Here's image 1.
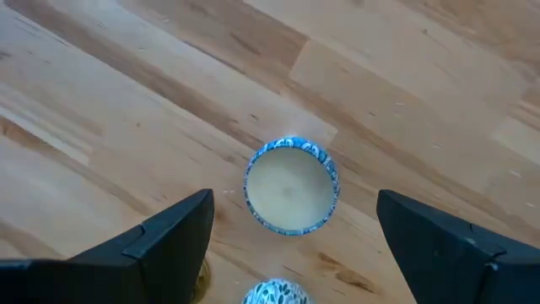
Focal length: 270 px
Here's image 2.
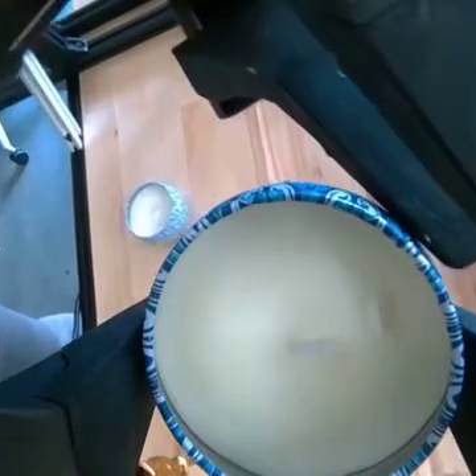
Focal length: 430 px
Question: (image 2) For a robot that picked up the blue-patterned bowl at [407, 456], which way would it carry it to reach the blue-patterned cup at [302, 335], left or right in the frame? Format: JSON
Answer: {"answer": "left"}

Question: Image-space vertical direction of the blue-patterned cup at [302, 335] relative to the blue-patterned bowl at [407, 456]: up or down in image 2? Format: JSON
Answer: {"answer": "up"}

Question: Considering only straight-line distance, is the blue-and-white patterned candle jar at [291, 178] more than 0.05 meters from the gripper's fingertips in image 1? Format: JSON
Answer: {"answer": true}

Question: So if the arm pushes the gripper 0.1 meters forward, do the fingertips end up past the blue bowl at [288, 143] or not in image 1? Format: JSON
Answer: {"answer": true}

